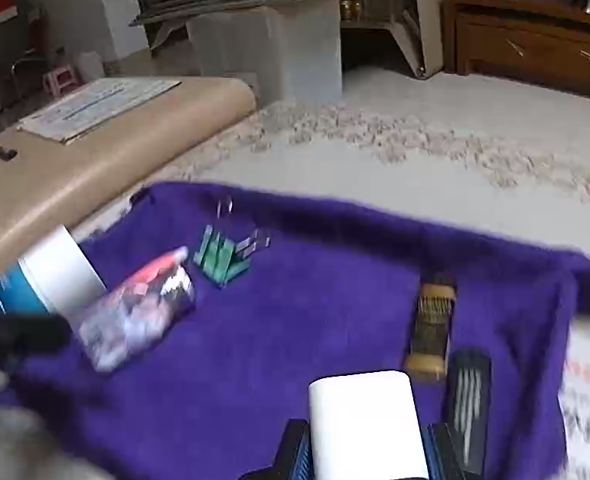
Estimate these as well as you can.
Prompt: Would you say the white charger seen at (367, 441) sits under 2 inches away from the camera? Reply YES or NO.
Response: NO

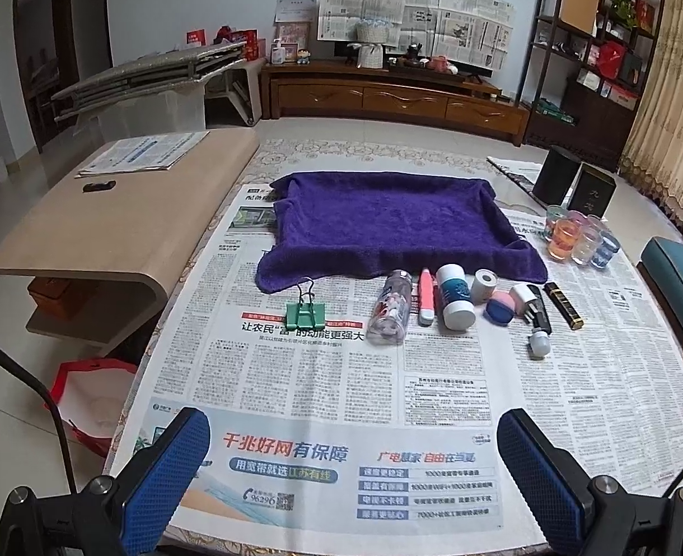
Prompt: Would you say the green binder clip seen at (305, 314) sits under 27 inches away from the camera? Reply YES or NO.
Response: YES

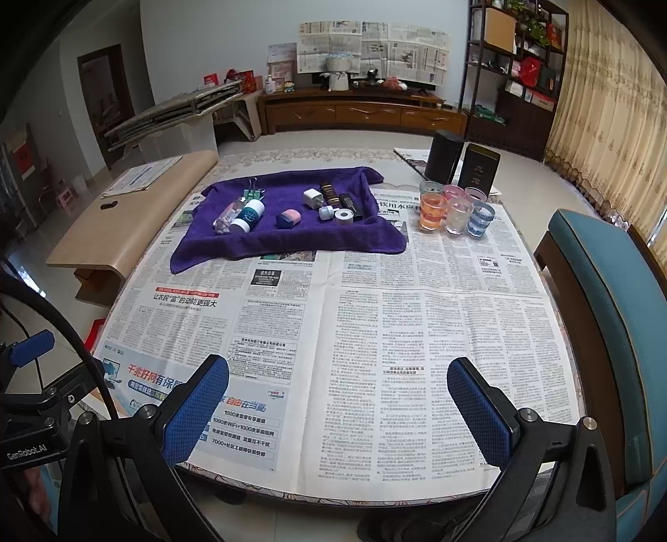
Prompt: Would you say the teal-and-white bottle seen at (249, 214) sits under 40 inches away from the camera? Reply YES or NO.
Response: YES

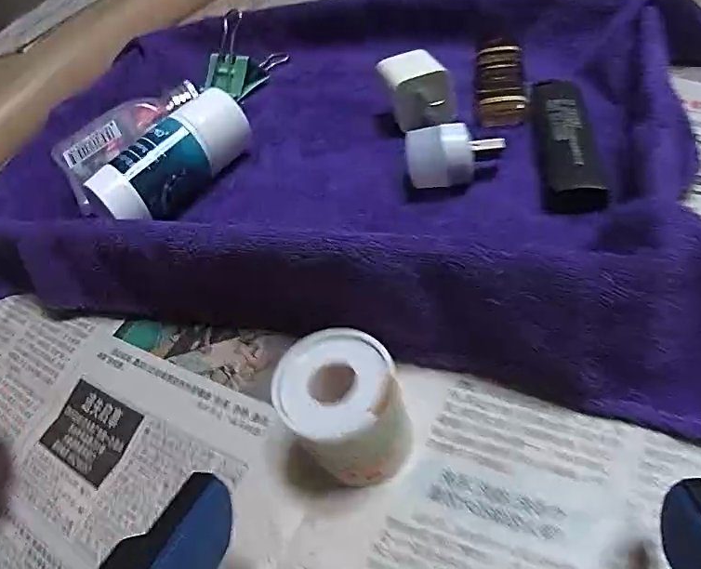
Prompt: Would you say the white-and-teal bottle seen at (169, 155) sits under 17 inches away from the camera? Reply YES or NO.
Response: YES

